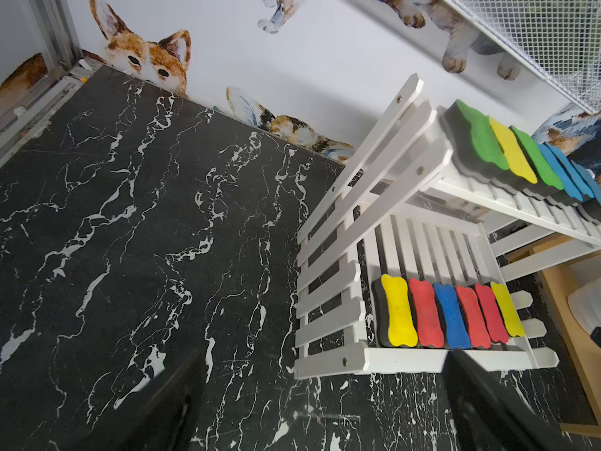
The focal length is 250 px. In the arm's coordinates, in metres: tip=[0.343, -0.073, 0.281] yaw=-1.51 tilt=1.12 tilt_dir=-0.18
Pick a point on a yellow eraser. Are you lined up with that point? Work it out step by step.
Yellow eraser: at (515, 157)
Where the gripper would land, going straight down: (224, 390)
Gap right in the image ~ 0.158 m
Gap up in the image ~ 0.146 m
Image right, in the arm's axes = (cos(yaw), sin(yaw)) = (cos(-1.51), sin(-1.51)) = (0.061, -0.998)
Image up, in the arm's axes = (-sin(yaw), cos(yaw)) = (0.998, 0.061)
Move = gap right * image right + gap up * image up = 0.158 * (0.061, -0.998) + 0.146 * (0.998, 0.061) = (0.155, -0.149) m
Target = tip + move = (0.343, -0.073) + (0.155, -0.149) = (0.498, -0.222) m
Length of the move = sqrt(0.155**2 + (-0.149)**2) = 0.215 m
Lined up (within 0.02 m)? 0.215 >= 0.02, so no
